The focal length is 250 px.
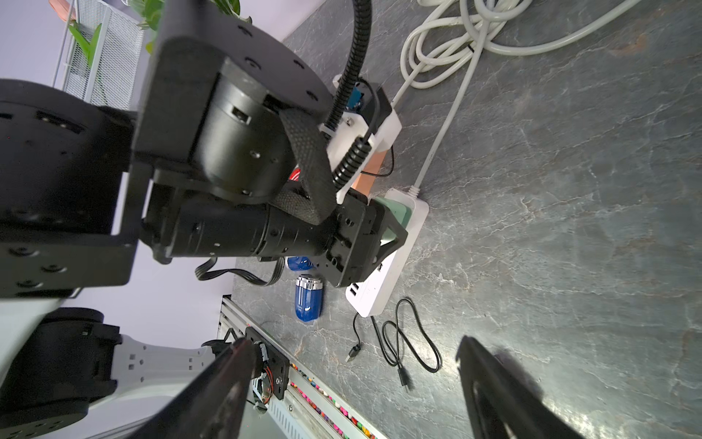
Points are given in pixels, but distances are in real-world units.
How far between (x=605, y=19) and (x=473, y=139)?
128 millimetres

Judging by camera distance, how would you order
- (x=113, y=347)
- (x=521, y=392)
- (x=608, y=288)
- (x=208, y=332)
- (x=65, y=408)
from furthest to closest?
(x=208, y=332), (x=113, y=347), (x=65, y=408), (x=608, y=288), (x=521, y=392)

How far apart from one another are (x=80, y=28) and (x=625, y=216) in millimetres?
928

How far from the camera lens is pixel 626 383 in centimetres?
18.0

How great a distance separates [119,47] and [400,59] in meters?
0.591

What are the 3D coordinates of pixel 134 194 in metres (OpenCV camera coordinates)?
(-0.087, -0.007, 0.098)

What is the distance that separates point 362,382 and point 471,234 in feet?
0.800

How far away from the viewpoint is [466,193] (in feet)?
0.906

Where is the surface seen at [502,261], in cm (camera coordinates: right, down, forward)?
(14.9, 4.4, 24.3)

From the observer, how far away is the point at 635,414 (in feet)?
0.574

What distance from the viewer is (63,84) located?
516mm

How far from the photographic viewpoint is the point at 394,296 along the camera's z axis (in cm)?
32.6

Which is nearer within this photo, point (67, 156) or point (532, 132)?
point (67, 156)

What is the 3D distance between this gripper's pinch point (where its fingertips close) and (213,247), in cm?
8.2

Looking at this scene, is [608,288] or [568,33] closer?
[608,288]

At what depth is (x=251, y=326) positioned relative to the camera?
2.015 ft

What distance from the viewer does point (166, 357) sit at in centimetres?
34.6

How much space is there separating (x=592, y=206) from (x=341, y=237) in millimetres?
209

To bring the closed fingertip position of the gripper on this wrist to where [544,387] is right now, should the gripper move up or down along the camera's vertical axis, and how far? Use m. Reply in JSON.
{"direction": "down", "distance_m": 0.089}

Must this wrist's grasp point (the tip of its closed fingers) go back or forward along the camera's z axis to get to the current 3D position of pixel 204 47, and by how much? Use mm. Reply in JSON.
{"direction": "back", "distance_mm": 19}

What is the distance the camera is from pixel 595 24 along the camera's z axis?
0.210 meters

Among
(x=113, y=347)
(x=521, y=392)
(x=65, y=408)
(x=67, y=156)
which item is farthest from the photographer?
(x=113, y=347)

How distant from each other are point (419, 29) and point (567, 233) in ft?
0.908

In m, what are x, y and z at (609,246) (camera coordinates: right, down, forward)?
(0.202, 0.024, 0.194)

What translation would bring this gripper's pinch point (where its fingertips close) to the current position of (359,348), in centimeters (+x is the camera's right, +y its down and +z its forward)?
(1.0, 13.2, 26.1)

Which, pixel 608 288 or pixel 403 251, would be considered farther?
pixel 403 251

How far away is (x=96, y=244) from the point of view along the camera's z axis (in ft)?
0.311
